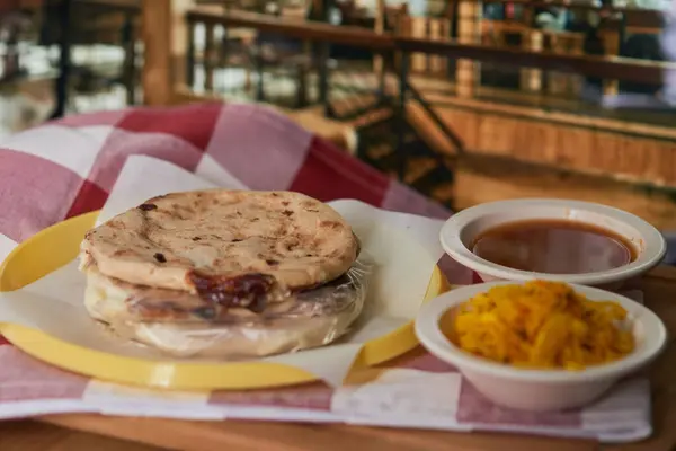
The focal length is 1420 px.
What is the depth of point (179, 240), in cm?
72.6
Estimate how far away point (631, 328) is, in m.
0.67
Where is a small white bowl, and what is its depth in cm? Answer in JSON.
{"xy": [537, 381], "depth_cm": 62.7}
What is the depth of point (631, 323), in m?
0.67
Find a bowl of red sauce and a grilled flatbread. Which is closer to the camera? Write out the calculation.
Bowl of red sauce: pixel (553, 241), depth ≈ 80.7 cm
Grilled flatbread: pixel (225, 244), depth ≈ 72.4 cm
Comparison: 72.4 < 80.7
Closer: grilled flatbread
